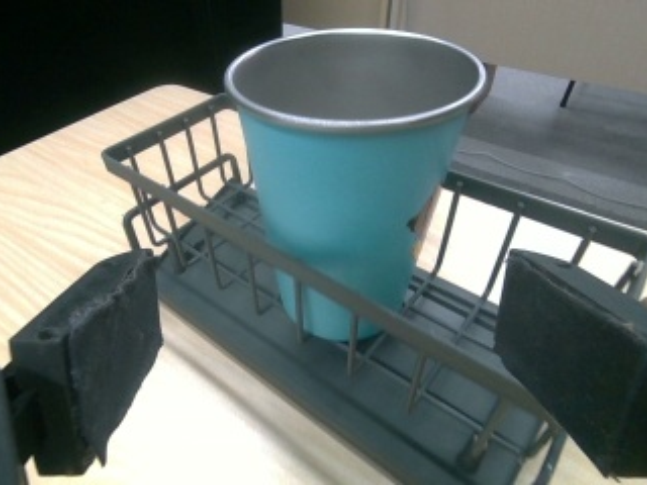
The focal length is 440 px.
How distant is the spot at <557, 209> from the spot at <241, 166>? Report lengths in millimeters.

273

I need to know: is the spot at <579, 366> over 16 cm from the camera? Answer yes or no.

No.

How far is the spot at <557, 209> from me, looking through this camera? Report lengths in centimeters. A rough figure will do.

19

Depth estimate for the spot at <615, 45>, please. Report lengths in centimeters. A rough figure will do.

123

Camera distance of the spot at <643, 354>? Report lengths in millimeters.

66

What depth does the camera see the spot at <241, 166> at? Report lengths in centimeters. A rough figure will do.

39

